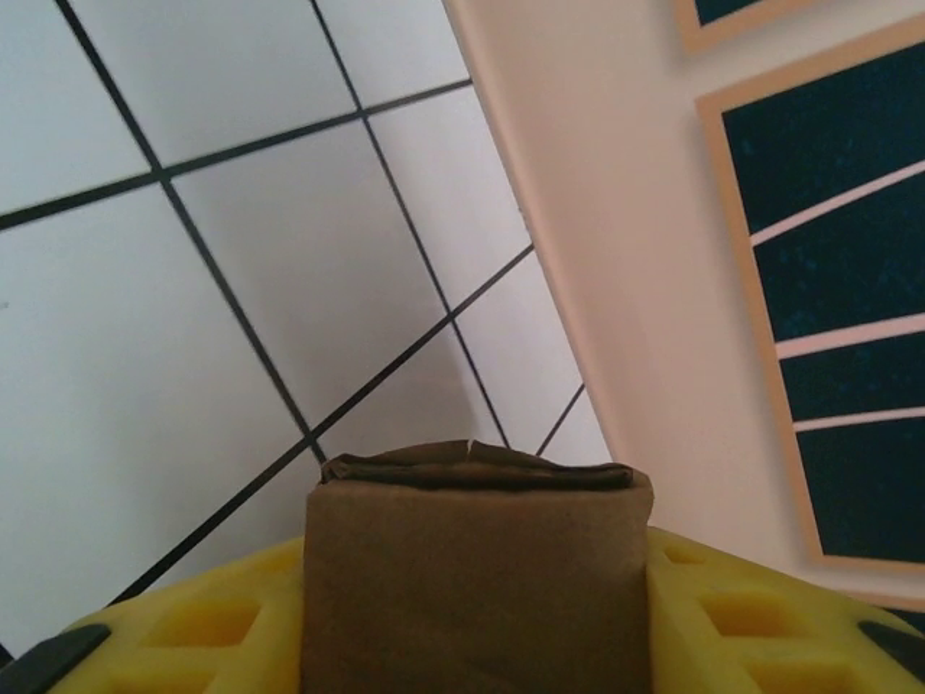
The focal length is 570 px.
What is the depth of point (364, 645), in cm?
7.5
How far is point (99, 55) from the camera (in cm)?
16.6
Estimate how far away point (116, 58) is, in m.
0.169
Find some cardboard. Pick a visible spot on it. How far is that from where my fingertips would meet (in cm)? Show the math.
Where the fingertips would meet: at (474, 563), depth ~ 9.3 cm
Cardboard: at (473, 567), depth ~ 7.7 cm
Ahead = object depth - fingertip depth = 7.7 - 9.3 = -1.6 cm
Right of the fingertips ~ -0.1 cm
Down from the fingertips ~ -0.5 cm
Distance = sqrt(ahead**2 + right**2 + down**2) = sqrt((-1.6)**2 + (-0.1)**2 + (-0.5)**2) = 1.7 cm
